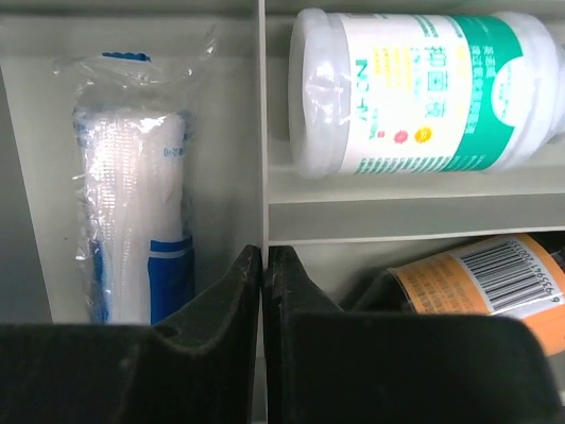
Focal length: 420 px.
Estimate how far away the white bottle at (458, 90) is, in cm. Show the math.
True span ≈ 4.2 cm
Opposite edges: (458, 16), (458, 170)
Apparent span = 170 − 16 = 154 px
Depth = focal length × true span / apparent span = 420 × 4.2 / 154 = 11.5 cm
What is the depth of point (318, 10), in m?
0.109
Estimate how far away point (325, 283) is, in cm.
16.8
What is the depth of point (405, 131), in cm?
10.8
